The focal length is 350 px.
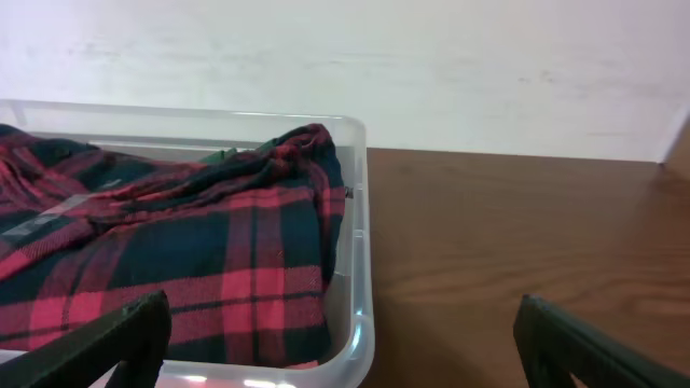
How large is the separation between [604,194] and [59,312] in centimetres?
62.3

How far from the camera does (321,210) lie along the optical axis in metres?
0.22

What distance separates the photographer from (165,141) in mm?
359

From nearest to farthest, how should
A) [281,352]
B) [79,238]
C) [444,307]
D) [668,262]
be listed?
1. [281,352]
2. [79,238]
3. [444,307]
4. [668,262]

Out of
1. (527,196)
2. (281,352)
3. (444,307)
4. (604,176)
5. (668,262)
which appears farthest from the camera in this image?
(604,176)

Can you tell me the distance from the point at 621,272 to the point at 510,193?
16.7 cm

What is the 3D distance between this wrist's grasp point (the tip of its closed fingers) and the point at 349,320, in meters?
0.07

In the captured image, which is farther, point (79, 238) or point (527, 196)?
point (527, 196)

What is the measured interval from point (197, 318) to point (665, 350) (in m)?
0.36

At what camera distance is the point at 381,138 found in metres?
0.61

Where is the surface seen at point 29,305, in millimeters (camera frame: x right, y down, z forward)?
(-135, 49, 150)

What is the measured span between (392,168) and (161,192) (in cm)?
38.7

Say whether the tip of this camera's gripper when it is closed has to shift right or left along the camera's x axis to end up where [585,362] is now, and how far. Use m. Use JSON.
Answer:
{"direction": "right", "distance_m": 0.049}

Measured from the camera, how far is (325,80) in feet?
1.85

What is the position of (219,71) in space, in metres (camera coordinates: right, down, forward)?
(-0.198, -0.195, 0.564)

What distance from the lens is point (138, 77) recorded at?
22.52 inches

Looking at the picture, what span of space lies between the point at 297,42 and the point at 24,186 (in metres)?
0.41

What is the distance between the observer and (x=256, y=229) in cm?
18.1

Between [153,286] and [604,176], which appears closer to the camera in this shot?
[153,286]

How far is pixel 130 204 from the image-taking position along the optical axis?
0.682 ft

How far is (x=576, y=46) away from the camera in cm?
52.9

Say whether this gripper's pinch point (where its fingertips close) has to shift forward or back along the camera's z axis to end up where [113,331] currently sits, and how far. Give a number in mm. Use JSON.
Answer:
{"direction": "back", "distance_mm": 23}

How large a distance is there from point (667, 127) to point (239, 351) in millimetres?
753

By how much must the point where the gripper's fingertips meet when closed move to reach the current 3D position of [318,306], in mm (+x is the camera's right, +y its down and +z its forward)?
(-10, 16, 62)

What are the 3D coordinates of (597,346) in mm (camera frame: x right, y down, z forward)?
(49, 30, 67)

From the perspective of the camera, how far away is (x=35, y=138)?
0.28 meters
